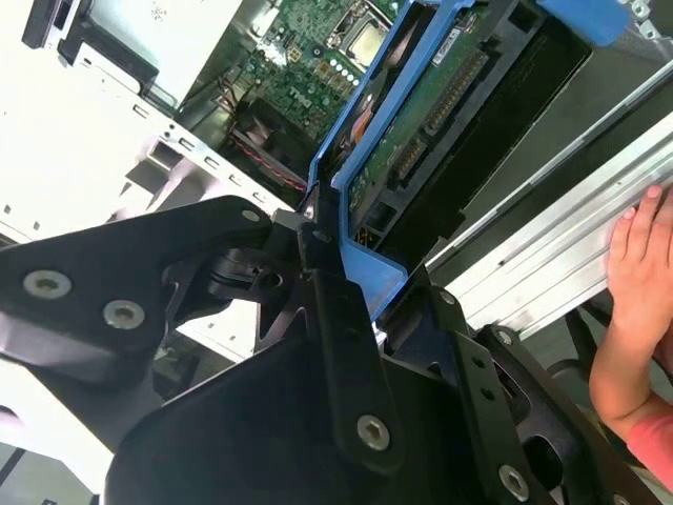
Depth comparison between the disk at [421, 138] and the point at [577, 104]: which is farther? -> The point at [577, 104]
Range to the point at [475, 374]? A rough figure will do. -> 9 centimeters
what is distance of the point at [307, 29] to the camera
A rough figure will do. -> 40 centimeters
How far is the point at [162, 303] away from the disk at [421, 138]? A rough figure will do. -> 8 centimeters
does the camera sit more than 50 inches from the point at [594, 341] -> No
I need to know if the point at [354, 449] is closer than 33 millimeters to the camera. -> No
